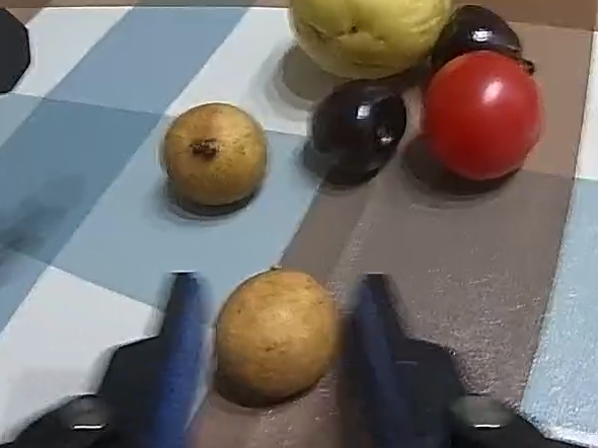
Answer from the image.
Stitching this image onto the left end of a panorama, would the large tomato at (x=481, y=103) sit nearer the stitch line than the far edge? yes
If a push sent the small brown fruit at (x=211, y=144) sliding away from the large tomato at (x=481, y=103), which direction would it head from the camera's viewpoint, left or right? left
